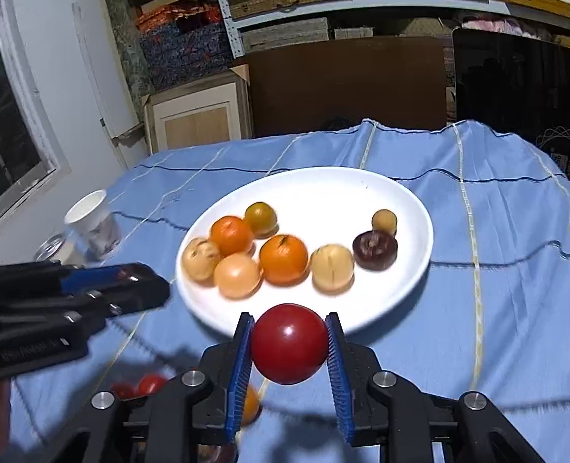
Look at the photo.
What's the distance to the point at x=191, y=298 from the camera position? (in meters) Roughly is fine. Looks like 0.25 m.
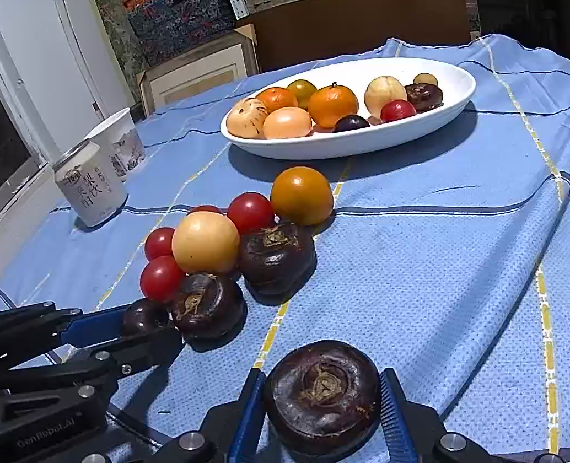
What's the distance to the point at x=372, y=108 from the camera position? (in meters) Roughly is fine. Looks like 0.28 m.
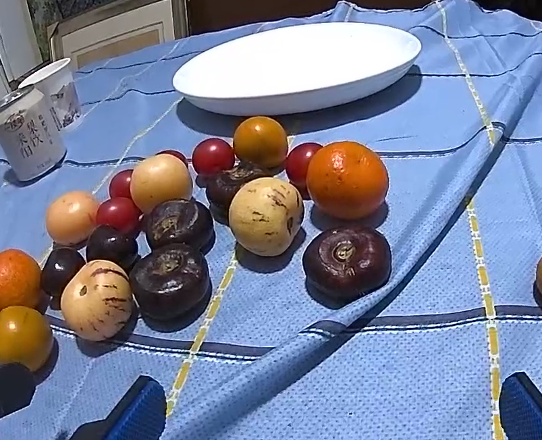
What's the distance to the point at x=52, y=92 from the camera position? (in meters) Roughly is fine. Looks like 0.44 m.
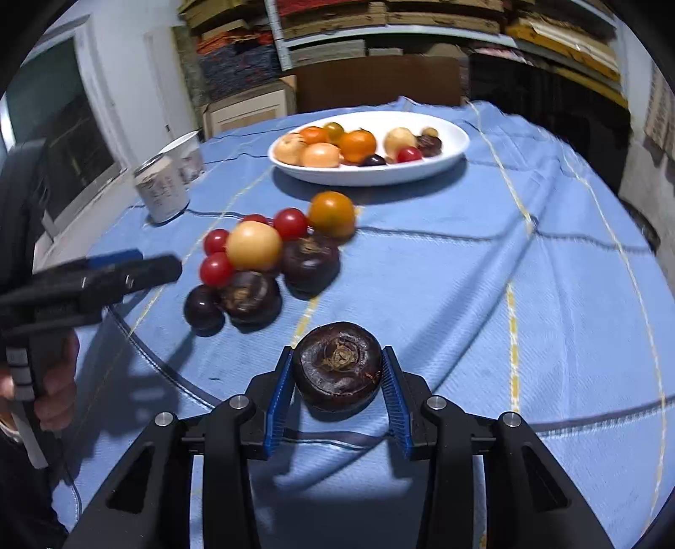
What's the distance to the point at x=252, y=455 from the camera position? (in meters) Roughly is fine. Looks like 0.06 m.
